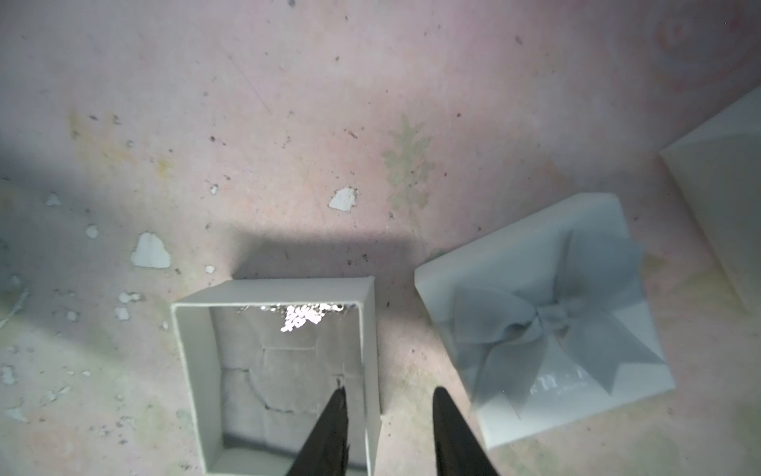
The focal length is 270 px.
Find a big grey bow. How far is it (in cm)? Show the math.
Pixel: (503, 329)
Edge pixels: (454, 338), (628, 304)
Apparent span = sqrt((628 - 454)**2 + (338 - 304)**2) = 177 px
Real span ~ 6.1 cm
Depth = focal length * real span / apparent span = 270 * 6.1 / 177 = 9.3 cm
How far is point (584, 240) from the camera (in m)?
0.09
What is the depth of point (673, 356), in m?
0.12
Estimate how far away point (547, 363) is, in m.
0.10
